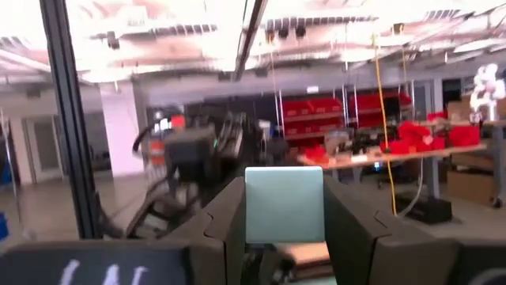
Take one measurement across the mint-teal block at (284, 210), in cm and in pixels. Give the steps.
Real size ≈ 2.9 cm
Edges: (283, 166), (285, 242)
Size in pixels = √((285 − 283)² + (242 − 166)²) = 76 px
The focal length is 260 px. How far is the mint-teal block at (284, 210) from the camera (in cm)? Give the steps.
Distance = focal length × real size / size in pixels = 260 × 2.9 / 76 = 9.9 cm
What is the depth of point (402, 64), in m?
4.43
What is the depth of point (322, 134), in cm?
433.4
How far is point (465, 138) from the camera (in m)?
2.41
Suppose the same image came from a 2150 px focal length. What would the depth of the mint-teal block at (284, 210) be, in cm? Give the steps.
Distance = focal length × real size / size in pixels = 2150 × 2.9 / 76 = 82.0 cm
